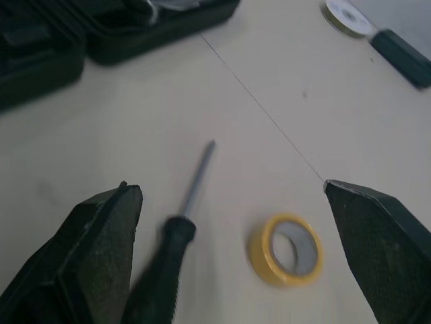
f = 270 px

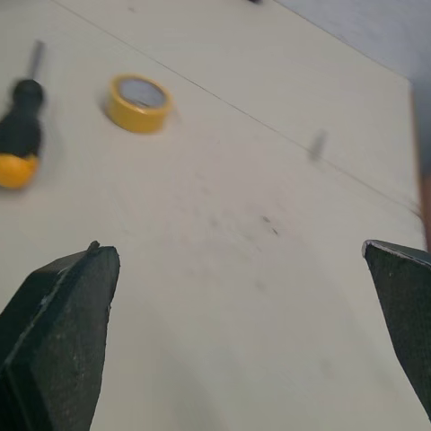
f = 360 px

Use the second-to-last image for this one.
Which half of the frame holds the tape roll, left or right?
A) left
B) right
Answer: B
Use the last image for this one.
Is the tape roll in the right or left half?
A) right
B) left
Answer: B
